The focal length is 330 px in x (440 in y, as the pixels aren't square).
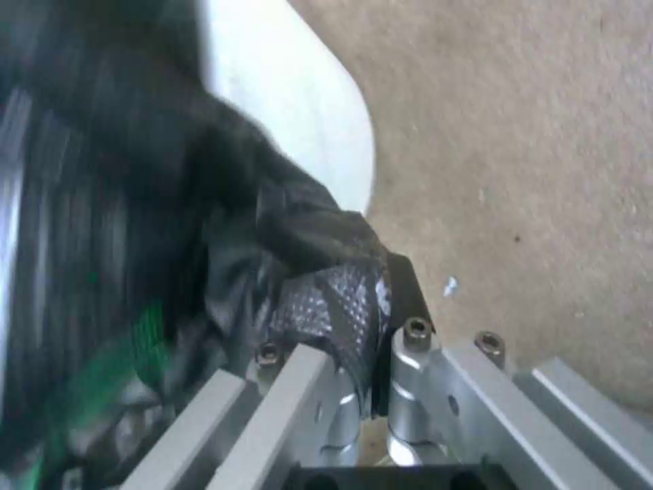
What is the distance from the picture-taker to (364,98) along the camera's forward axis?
0.390m

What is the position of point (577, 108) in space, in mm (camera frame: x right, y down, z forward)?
(232, -95, 305)

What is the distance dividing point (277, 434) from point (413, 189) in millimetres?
335

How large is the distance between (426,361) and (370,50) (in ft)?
1.149

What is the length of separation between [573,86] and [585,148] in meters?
0.045

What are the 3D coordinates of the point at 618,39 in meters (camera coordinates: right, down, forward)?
(0.256, -0.136, 0.290)

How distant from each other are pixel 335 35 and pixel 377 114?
0.303ft

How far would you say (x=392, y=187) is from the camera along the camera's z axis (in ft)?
1.261

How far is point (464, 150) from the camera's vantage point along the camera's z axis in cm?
34.8

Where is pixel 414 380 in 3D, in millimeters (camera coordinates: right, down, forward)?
(25, 29, 94)

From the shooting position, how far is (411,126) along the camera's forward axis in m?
0.370

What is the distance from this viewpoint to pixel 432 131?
361 mm

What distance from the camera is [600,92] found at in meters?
0.297

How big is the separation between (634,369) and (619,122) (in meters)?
0.169

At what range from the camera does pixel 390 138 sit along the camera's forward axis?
0.381m

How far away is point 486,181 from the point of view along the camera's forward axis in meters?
0.341

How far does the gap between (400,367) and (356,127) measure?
32.8cm

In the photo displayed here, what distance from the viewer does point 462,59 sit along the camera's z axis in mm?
343
